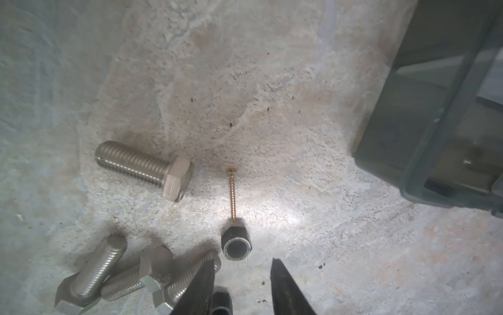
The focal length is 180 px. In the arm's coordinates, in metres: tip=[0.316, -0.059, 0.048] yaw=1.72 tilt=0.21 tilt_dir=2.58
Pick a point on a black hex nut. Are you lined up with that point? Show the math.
Black hex nut: at (236, 247)
Where the gripper would land: (233, 222)
Gap right in the picture: about 0.001 m
Gap up in the picture: about -0.013 m
Picture right, in the arm's axes = (cos(yaw), sin(yaw)) = (cos(1.72), sin(1.72)) = (-0.149, 0.989)
Picture up, in the arm's axes = (-sin(yaw), cos(yaw)) = (-0.989, -0.149)
Move = gap right * picture right + gap up * picture up = 0.001 * (-0.149, 0.989) + (-0.013) * (-0.989, -0.149) = (0.013, 0.003) m
New position = tip + move = (0.316, -0.059) + (0.013, 0.003) = (0.329, -0.056) m
Distance to move = sqrt(0.013^2 + 0.003^2) = 0.013 m
Lined up (within 0.02 m)? 0.013 < 0.02, so yes
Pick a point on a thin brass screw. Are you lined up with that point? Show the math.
Thin brass screw: at (232, 193)
Where the gripper would land: (233, 222)
Gap right in the picture: about -0.001 m
Gap up in the picture: about 0.022 m
Picture right, in the arm's axes = (cos(yaw), sin(yaw)) = (cos(1.72), sin(1.72)) = (-0.149, 0.989)
Picture up, in the arm's axes = (-sin(yaw), cos(yaw)) = (-0.989, -0.149)
Move = gap right * picture right + gap up * picture up = -0.001 * (-0.149, 0.989) + 0.022 * (-0.989, -0.149) = (-0.022, -0.004) m
New position = tip + move = (0.316, -0.059) + (-0.022, -0.004) = (0.294, -0.063) m
Distance to move = sqrt((-0.022)^2 + (-0.004)^2) = 0.022 m
Lined up (within 0.02 m)? 0.022 >= 0.02, so no
